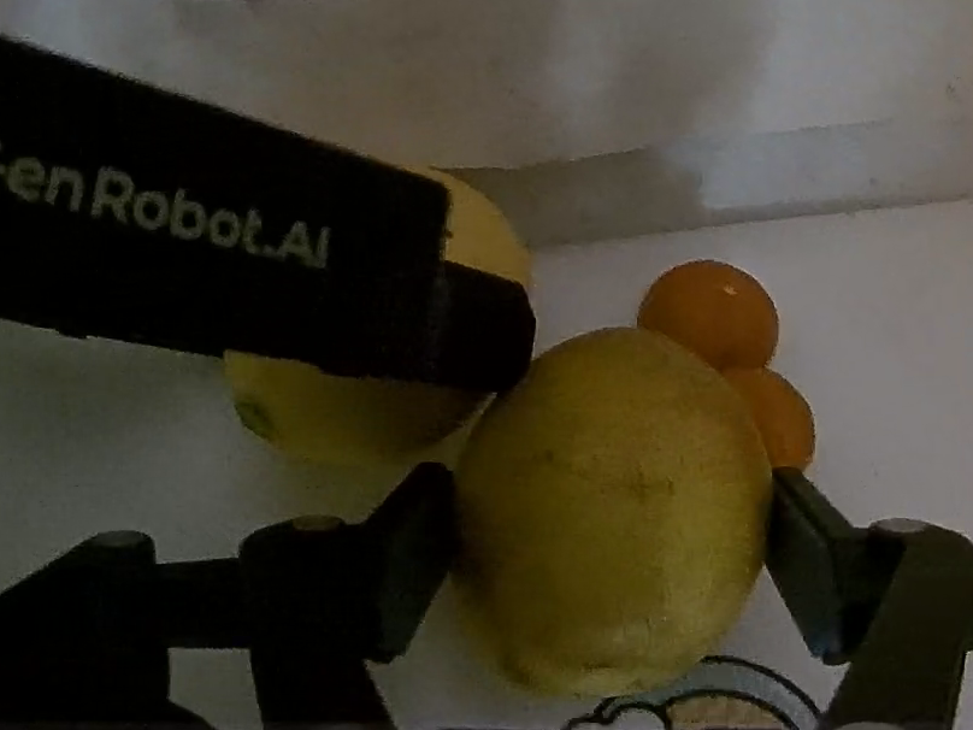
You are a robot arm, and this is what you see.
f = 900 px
[request] Which way, closer to the camera or farther from it, must the orange-toned fruit @ (708, 307) be carried to arrive at the pale round fruit @ (614, 487)?
[reply] closer
[request] In the image, going from the pale round fruit @ (614, 487) to the orange-toned fruit @ (708, 307), is the direction up or down?
[reply] up
[request] Does the pale round fruit @ (614, 487) have a width larger than 3 in? Answer yes or no.
[reply] no
[request] Toward which side of the image, left or right, must the orange-toned fruit @ (708, 307) move to be horizontally centred?
[reply] left
